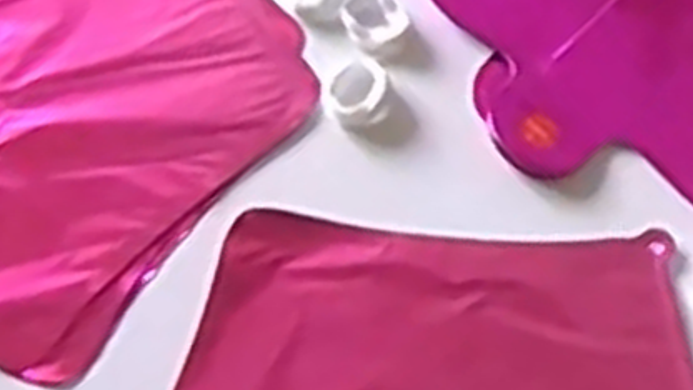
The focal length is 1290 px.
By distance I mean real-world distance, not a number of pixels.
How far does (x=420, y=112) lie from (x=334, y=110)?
36mm

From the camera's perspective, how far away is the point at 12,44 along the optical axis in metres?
0.53

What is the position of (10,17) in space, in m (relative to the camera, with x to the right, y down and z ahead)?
(-0.141, -0.075, 0.533)

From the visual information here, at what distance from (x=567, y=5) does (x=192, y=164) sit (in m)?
0.17

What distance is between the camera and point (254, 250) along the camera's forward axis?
0.50m

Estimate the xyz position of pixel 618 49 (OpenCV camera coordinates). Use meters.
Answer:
(0.112, -0.060, 0.535)

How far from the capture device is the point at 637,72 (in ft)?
1.75

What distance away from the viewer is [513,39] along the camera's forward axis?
53.4 cm

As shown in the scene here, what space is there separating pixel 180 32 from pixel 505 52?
0.14m

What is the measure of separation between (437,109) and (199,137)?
0.10 meters

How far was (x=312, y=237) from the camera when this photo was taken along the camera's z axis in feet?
1.66

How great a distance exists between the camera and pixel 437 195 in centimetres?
51.5

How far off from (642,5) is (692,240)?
10.3 centimetres

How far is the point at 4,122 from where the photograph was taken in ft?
1.69

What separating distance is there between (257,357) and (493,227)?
10.6 centimetres

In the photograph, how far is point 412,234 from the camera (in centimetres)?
51.0

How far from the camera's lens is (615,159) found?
52.0 centimetres

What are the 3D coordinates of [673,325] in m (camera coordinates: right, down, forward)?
(0.123, 0.049, 0.495)
